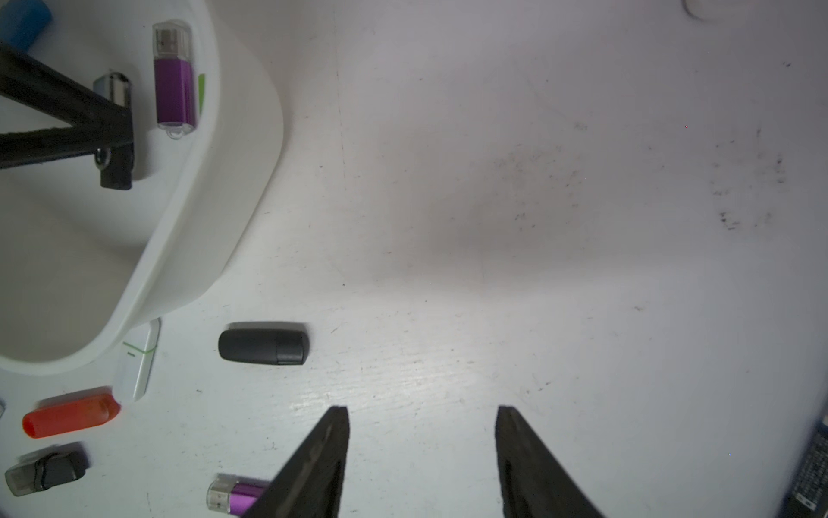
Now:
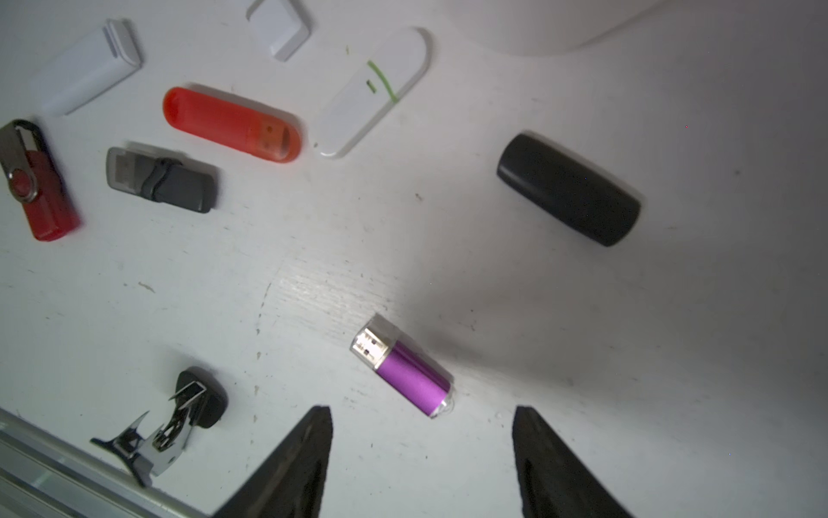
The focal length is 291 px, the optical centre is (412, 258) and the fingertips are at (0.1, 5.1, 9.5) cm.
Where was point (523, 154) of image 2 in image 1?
[229, 341]
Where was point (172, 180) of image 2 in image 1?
[50, 470]
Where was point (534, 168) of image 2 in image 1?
[238, 344]
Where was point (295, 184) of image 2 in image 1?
[128, 424]
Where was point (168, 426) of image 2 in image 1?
out of view
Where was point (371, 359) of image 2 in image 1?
[224, 507]
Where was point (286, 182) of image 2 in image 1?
[123, 426]
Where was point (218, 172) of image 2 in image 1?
[80, 444]
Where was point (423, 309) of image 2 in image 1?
[242, 454]
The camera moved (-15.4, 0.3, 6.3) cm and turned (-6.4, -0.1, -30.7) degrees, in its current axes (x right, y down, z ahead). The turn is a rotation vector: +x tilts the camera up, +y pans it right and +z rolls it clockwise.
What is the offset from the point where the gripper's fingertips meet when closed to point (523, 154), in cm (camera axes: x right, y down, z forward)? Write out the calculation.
In image 1: (229, 341)
Lens distortion: small
Without the rotation = (229, 341) rotated by (6.4, 0.1, 30.7) degrees = (223, 205)
Disparity in x = 223 - 523 = -300 px
Pixels from centre = 223 - 412 = -189 px
Depth = (focal length · move right - pixels from centre · move ahead) / disparity = (291 · (-15.4) - (-189) · 6.3) / (-300) = (-4481.4 - (-1190.7)) / (-300) = -3290.7 / (-300) = 11.0 cm
Right of the camera ≈ 4.2 cm
Down from the camera ≈ -3.7 cm
From the fingertips = (right, down, depth) - fingertips = (4.2, -3.7, 11.0) - (0.1, 5.1, 9.5) = (4.1, -8.8, 1.5) cm
Between the fingers? no
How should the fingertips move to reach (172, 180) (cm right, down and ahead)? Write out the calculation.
In image 1: (50, 470)
Lens distortion: small
Without the rotation = (50, 470) rotated by (6.4, 0.1, 30.7) degrees = (16, 225)
Disparity in x = 16 - 172 = -156 px
Pixels from centre = 16 - 412 = -396 px
Depth = (focal length · move right - pixels from centre · move ahead) / disparity = (291 · (-15.4) - (-396) · 6.3) / (-156) = (-4481.4 - (-2494.8)) / (-156) = -1986.6 / (-156) = 12.7 cm
Right of the camera ≈ -10.5 cm
Down from the camera ≈ -3.2 cm
From the fingertips = (right, down, depth) - fingertips = (-10.5, -3.2, 12.7) - (0.1, 5.1, 9.5) = (-10.6, -8.3, 3.2) cm
Between the fingers? no
